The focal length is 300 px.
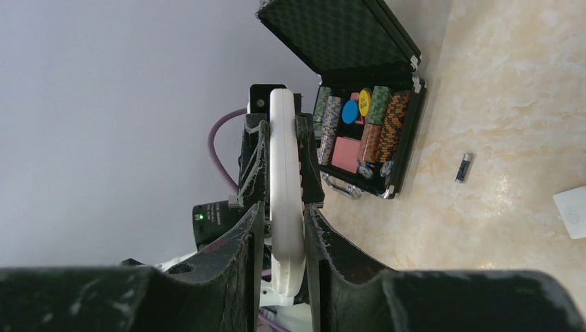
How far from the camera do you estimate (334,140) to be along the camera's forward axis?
0.665 metres

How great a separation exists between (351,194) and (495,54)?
329mm

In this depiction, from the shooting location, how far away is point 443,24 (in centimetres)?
48.2

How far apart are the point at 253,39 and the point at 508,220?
619 millimetres

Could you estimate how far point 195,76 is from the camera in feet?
2.195

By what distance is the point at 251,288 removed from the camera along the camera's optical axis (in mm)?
95

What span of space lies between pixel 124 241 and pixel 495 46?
2.603 feet

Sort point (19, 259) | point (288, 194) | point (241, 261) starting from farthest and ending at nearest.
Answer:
point (19, 259)
point (288, 194)
point (241, 261)

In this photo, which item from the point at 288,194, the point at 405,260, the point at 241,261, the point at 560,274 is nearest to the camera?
the point at 241,261

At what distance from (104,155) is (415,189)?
0.618m

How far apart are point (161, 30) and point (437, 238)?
65.3 centimetres

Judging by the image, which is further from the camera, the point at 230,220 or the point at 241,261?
the point at 230,220

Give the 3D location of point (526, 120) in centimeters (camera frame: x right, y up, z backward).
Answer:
(28.6, 5.9, -36.1)

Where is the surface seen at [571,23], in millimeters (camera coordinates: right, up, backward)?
(315, 163, -336)

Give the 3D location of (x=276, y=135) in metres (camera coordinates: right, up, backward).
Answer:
(-0.010, 0.019, -0.180)

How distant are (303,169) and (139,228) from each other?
0.618 metres

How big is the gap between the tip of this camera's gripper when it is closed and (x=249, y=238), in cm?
5.0

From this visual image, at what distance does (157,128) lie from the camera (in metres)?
0.659

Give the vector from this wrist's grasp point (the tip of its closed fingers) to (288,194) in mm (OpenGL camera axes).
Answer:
(1, 7, -9)

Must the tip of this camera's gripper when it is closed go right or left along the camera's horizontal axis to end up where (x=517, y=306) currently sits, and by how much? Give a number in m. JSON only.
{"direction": "right", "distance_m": 0.028}

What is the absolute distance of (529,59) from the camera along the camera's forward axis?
14.42 inches

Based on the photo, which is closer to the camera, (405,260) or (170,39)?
(405,260)

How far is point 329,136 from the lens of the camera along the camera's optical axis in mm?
667

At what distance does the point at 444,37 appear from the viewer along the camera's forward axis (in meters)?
0.478

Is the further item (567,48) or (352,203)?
(352,203)

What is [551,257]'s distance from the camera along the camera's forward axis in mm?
324

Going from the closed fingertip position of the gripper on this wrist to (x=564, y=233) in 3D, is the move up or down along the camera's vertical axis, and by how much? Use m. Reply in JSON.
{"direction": "down", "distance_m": 0.050}
